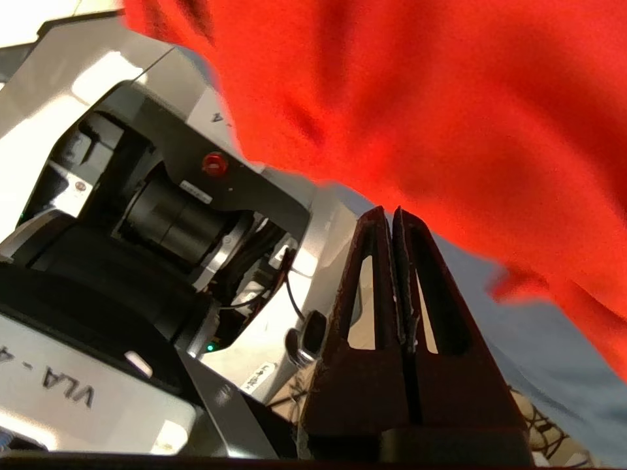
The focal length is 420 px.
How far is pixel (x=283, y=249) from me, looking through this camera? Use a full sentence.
From where the picture was taken, pixel (x=283, y=249) is about 0.699 m away.
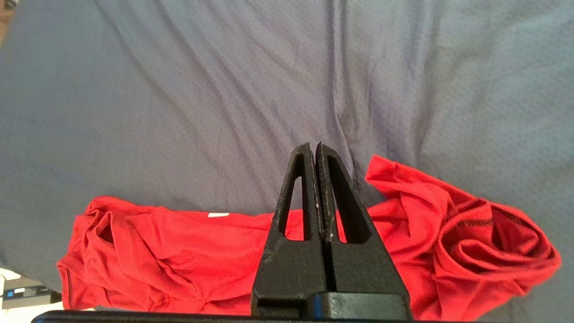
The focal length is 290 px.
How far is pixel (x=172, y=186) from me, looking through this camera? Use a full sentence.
From where the picture was taken, pixel (x=172, y=186) is about 0.395 m away.
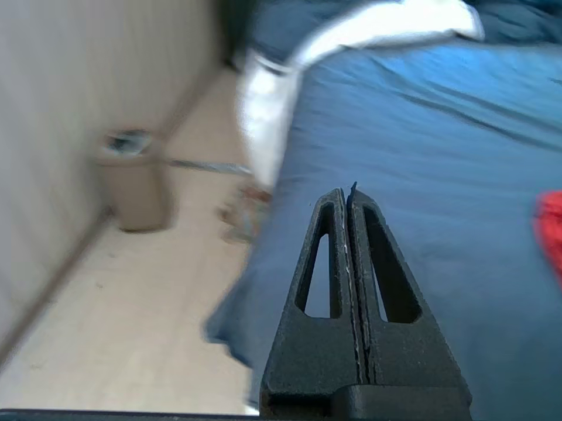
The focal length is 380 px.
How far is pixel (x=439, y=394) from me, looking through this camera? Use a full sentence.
From where the picture was taken, pixel (x=439, y=394) is about 0.061 m away.
